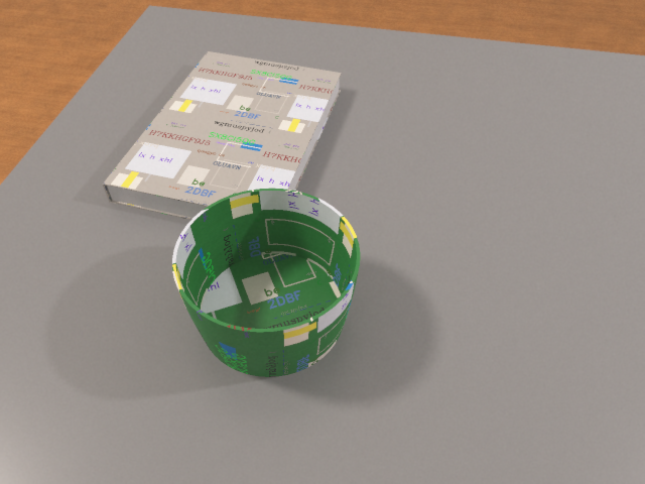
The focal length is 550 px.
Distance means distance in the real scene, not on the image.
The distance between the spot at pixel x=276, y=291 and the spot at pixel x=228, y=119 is 20.3 cm.
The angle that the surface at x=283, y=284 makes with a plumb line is 90°.
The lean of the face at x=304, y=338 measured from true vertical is 5°.
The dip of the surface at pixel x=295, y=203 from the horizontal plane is 86°.
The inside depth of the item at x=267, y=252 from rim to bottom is 6.4 cm.
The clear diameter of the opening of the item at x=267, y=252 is 11.9 cm.
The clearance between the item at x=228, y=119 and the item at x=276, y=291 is 1.7 cm.
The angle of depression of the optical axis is 49°.
